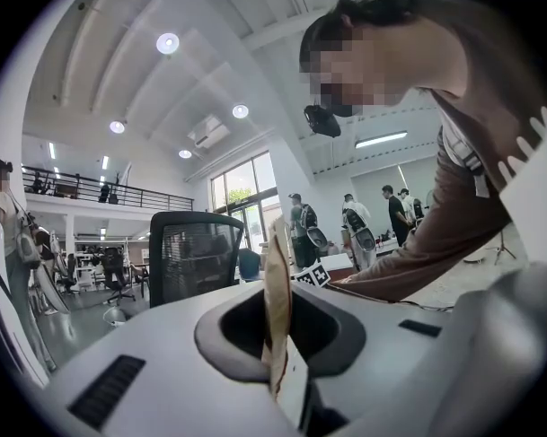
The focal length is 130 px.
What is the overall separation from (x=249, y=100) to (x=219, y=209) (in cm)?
441.3

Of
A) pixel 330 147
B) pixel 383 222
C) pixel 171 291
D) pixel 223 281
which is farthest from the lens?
pixel 383 222

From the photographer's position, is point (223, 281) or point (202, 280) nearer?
point (202, 280)

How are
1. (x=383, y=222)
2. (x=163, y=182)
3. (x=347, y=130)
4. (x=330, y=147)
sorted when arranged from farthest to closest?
(x=163, y=182), (x=383, y=222), (x=330, y=147), (x=347, y=130)

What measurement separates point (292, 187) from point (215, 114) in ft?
12.523

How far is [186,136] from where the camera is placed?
4.392 meters

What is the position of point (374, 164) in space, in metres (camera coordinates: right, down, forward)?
(3.067, -1.621, 3.368)

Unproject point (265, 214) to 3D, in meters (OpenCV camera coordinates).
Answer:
(-0.295, -0.131, 4.926)

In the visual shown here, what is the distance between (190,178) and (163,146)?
6.164ft

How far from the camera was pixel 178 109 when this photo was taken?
3230 mm

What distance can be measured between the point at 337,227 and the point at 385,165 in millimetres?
2460

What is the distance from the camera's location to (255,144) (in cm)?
494.6

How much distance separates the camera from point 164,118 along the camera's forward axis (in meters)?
3.354

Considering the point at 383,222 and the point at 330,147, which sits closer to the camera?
the point at 330,147

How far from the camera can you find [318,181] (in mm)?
4015

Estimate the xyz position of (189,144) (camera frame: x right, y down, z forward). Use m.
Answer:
(-3.514, -3.130, 4.733)

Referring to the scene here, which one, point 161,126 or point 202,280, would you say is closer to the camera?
point 202,280

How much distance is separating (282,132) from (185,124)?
14.947 ft

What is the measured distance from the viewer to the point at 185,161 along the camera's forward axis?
5570 mm

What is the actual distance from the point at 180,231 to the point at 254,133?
5.313 metres

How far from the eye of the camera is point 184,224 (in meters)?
0.389

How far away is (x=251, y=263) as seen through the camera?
6.135ft

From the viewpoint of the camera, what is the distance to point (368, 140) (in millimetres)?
2047
